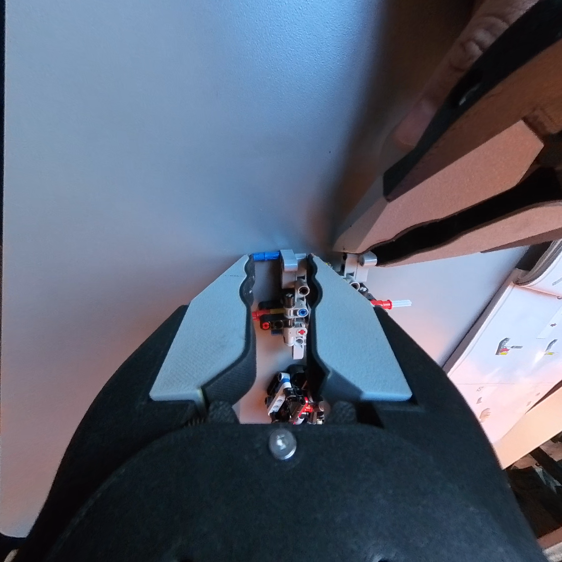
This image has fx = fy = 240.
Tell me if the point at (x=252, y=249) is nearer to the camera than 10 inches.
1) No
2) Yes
2) Yes
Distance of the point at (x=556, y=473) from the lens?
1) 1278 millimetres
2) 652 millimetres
1) 1278 millimetres
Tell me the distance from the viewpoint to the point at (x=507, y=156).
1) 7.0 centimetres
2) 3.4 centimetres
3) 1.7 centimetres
1) 7.0 centimetres
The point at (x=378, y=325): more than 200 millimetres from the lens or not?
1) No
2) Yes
1) No
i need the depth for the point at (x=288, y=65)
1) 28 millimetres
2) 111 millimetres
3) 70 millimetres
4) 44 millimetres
2) 111 millimetres
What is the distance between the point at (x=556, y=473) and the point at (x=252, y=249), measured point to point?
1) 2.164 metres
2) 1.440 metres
1) 2.164 metres
